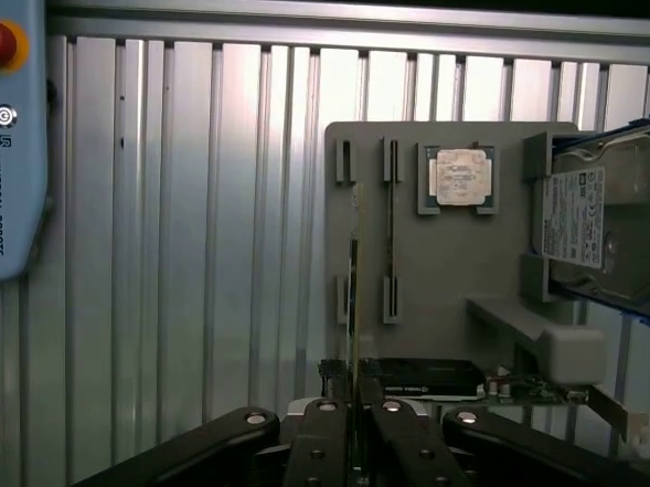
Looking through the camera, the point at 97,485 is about 7.5cm away.
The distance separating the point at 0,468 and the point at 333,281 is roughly 32.9cm.
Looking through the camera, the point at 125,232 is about 36.2cm away.
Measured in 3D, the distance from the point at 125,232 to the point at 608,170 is 35.2cm.
